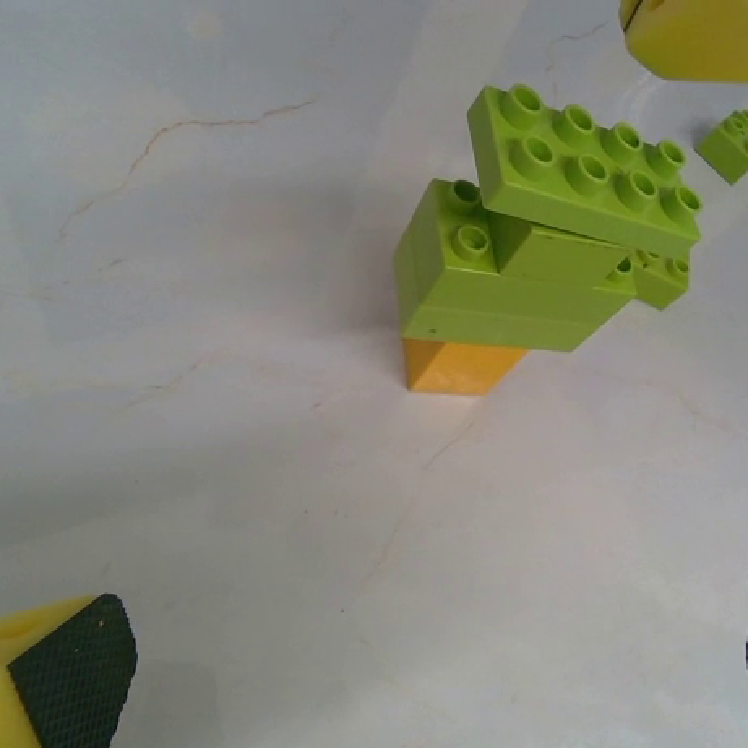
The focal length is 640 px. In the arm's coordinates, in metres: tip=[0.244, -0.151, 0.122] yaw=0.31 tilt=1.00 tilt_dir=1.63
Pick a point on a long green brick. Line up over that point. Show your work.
Long green brick: pixel (583, 161)
Spot straight below the gripper: (302, 681)
Offset right in the picture ≈ 0.038 m
Offset up in the picture ≈ 0.108 m
Picture right, in the arm's axes = (cos(yaw), sin(yaw)) = (cos(0.31), sin(0.31)) = (0.952, 0.305)
Picture up, in the arm's axes = (-sin(yaw), cos(yaw)) = (-0.305, 0.952)
Move = offset right × picture right + offset up × picture up = 0.038 × (0.952, 0.305) + 0.108 × (-0.305, 0.952) = (0.003, 0.114) m
Goal = tip + move = (0.244, -0.151) + (0.003, 0.114) = (0.247, -0.037) m
Length of the move = √(0.003² + 0.114²) = 0.114 m
Lined up already (within 0.02 m)? 0.114 ≥ 0.02, so no
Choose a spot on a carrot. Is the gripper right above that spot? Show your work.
Carrot: pixel (518, 276)
Spot straight below the gripper: (302, 681)
Offset right in the picture ≈ 0.035 m
Offset up in the picture ≈ 0.095 m
Picture right, in the arm's axes = (cos(yaw), sin(yaw)) = (cos(0.31), sin(0.31)) = (0.952, 0.305)
Picture up, in the arm's axes = (-sin(yaw), cos(yaw)) = (-0.305, 0.952)
Move = offset right × picture right + offset up × picture up = 0.035 × (0.952, 0.305) + 0.095 × (-0.305, 0.952) = (0.004, 0.101) m
Goal = tip + move = (0.244, -0.151) + (0.004, 0.101) = (0.248, -0.050) m
Length of the move = √(0.004² + 0.101²) = 0.101 m
Lined up (within 0.02 m)? 0.101 ≥ 0.02, so no
